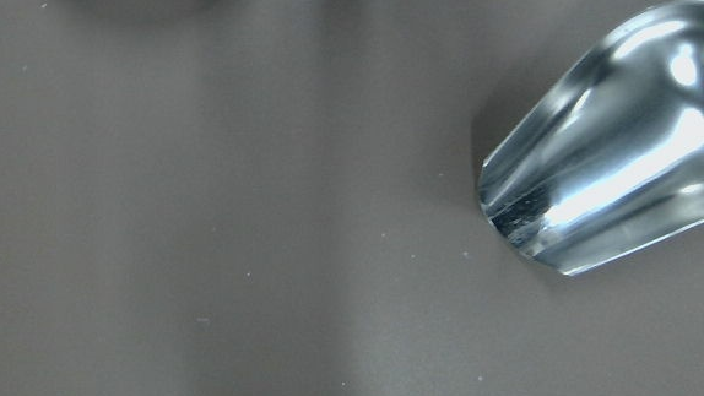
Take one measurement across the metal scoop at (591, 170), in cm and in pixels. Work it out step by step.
Actual size ≈ 11.7 cm
Endpoints: (591, 48), (591, 267)
Size in pixels = 267 - 48 = 219 px
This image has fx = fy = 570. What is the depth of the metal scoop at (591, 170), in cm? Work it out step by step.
Distance from the camera = focal length * actual size / size in pixels = 570 * 11.7 / 219 = 30.5 cm
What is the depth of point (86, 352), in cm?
33.2
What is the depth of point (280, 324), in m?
0.326
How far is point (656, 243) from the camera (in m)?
0.315
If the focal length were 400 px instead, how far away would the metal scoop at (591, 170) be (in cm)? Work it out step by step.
Distance from the camera = focal length * actual size / size in pixels = 400 * 11.7 / 219 = 21.4 cm
